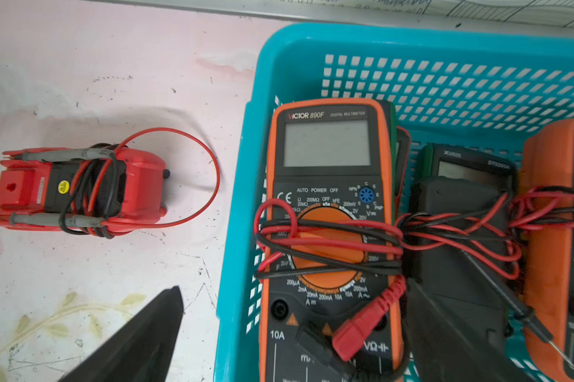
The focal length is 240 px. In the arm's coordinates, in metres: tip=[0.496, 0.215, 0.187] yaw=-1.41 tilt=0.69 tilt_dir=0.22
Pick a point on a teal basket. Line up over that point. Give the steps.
Teal basket: pixel (239, 213)
Where the gripper would land: (293, 279)
Offset right in the image ≈ -0.038 m
Offset up in the image ≈ 0.035 m
Image right, in the arm's axes = (cos(yaw), sin(yaw)) = (cos(-1.41), sin(-1.41)) = (0.160, -0.987)
Image up, in the arm's axes = (-sin(yaw), cos(yaw)) = (0.987, 0.160)
Move = offset right × image right + offset up × image up = -0.038 × (0.160, -0.987) + 0.035 × (0.987, 0.160) = (0.028, 0.043) m
New position = tip + move = (0.496, 0.215) + (0.028, 0.043) = (0.524, 0.258) m
Distance to move = √(0.028² + 0.043²) = 0.051 m
Lined up before moving (within 0.02 m)? 0.051 ≥ 0.02, so no
